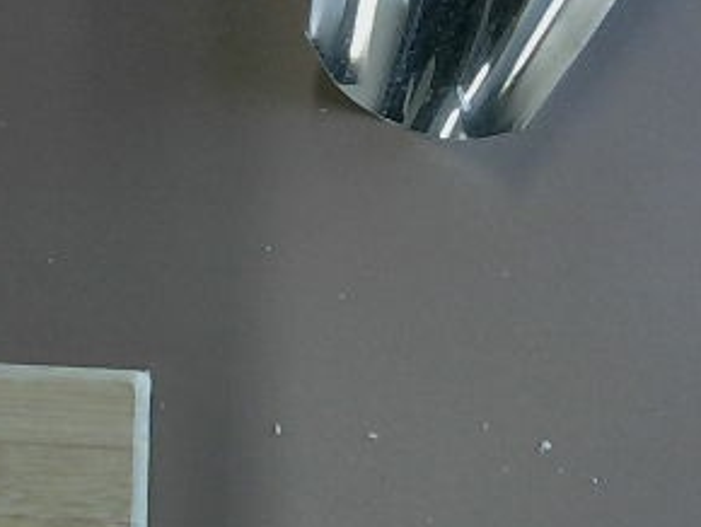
> What's the range from the camera to point <414, 6>? Roughly is fine.
313 mm
> Report the depth value at point <361, 143>. Roughly is fine.
336 mm
> What is the true 3D distance from point <414, 6> to point <245, 421>? Roughly is fine.
135 mm
> From this vantage point, how far off is point <153, 88>? Roughly is fine.
337 mm
